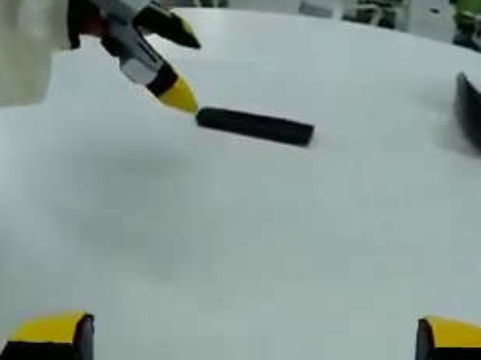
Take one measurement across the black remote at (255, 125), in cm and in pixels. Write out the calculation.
Actual span ≈ 15.2 cm
Endpoints: (198, 115), (311, 136)
Apparent span = √((311 − 198)² + (136 − 115)²) = 115 px
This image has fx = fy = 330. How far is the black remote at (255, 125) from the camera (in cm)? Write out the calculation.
Distance from the camera = focal length × actual span / apparent span = 330 × 15.2 / 115 = 43.6 cm
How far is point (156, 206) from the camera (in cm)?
31.1
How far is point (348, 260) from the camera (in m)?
0.259
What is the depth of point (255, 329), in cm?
21.1
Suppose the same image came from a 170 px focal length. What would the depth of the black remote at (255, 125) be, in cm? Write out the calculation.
Distance from the camera = focal length × actual span / apparent span = 170 × 15.2 / 115 = 22.5 cm
